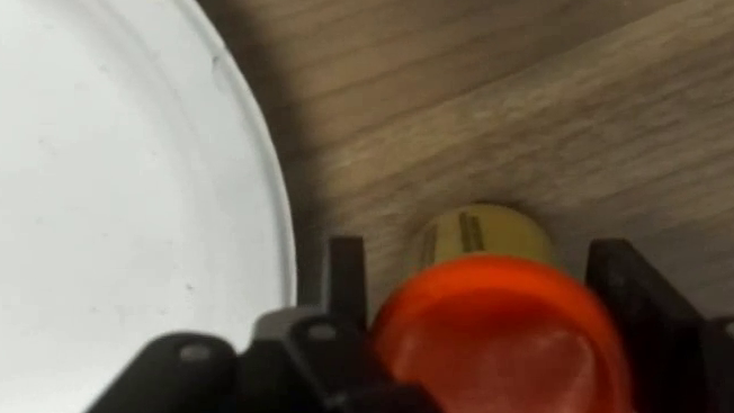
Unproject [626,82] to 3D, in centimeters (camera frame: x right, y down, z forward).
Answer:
(6.0, -2.9, 19.2)

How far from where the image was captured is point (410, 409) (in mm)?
100

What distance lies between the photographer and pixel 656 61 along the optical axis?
0.190 metres

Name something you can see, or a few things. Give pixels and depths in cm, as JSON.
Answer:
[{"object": "orange-red lid", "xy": [507, 361], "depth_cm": 14.7}]

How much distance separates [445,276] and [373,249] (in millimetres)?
68

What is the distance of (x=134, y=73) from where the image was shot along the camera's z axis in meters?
0.194

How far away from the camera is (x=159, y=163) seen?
206 mm

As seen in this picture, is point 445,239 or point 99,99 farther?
point 99,99

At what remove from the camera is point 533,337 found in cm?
14.5

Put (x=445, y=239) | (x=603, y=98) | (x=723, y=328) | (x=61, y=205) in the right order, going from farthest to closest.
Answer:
(x=61, y=205) > (x=603, y=98) > (x=445, y=239) > (x=723, y=328)

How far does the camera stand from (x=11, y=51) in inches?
7.90

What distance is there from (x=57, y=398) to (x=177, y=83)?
0.356ft

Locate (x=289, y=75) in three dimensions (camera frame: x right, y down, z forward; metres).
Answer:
(-0.019, -0.032, 0.199)

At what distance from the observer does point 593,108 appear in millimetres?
195

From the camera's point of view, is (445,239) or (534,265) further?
(445,239)

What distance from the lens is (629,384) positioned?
0.477 feet

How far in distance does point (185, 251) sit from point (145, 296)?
0.061 ft
